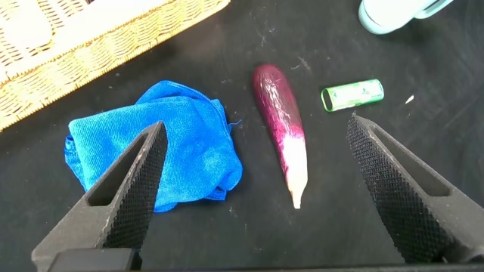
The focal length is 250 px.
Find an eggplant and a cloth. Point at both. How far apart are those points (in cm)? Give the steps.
Eggplant: at (281, 124), depth ≈ 27.5 cm
Cloth: at (194, 149), depth ≈ 24.5 cm
Offset in the image plane ≈ 9.6 cm
Depth offset = 27.5 - 24.5 = 3.0 cm
Straight-line distance = √(offset in the image plane² + depth offset²) = √(9.6² + 3.0²) = 10.1 cm
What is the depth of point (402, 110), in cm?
35.0
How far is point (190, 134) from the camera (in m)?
0.25
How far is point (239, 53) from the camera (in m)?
0.32
